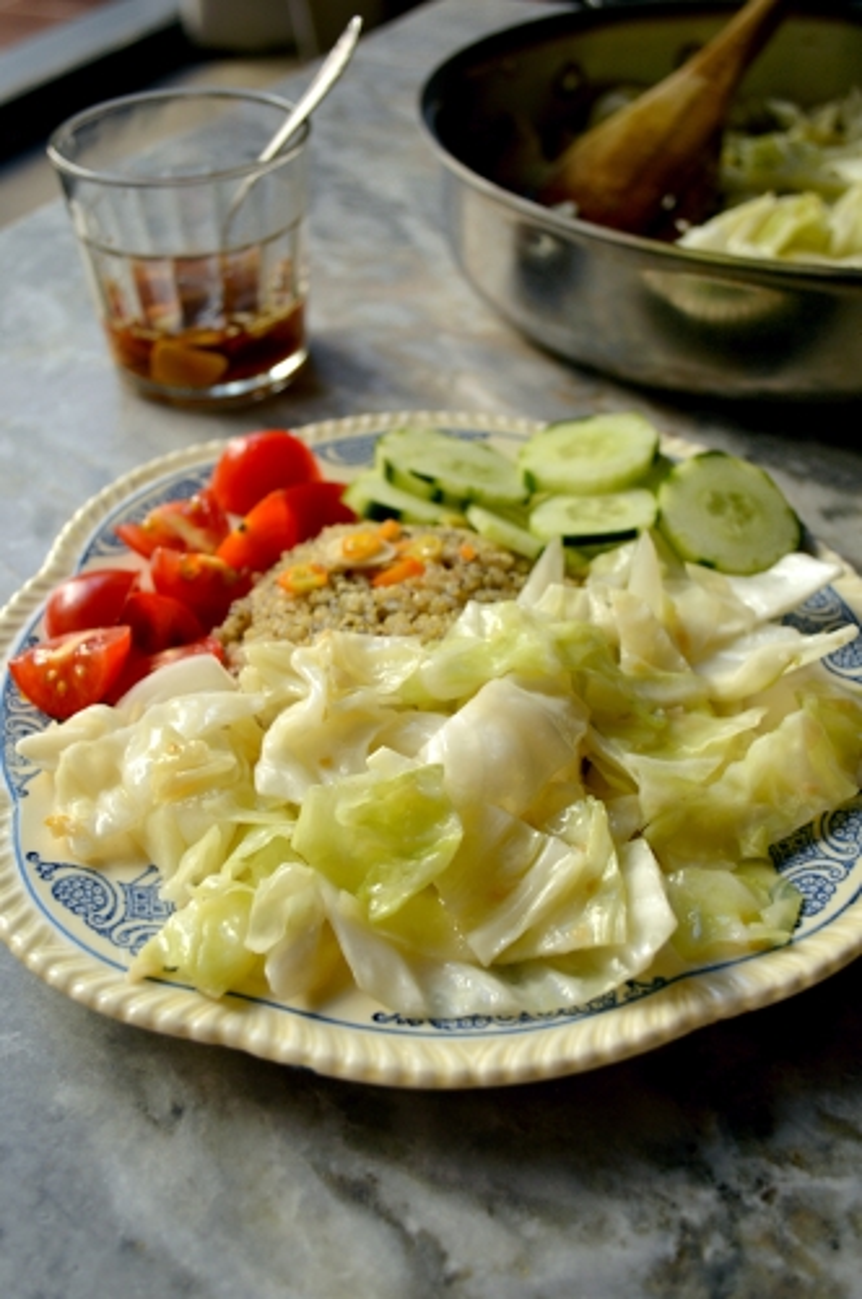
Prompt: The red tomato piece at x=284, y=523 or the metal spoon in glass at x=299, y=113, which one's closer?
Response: red tomato piece

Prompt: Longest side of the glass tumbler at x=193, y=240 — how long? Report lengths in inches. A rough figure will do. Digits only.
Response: 4

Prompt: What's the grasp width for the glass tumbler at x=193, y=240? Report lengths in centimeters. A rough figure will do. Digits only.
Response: 7

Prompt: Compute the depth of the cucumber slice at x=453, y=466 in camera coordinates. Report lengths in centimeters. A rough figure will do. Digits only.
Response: 50

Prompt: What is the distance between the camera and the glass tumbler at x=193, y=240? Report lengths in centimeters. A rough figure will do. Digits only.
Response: 61

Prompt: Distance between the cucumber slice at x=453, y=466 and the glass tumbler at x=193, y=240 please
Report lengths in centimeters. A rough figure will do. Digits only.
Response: 16

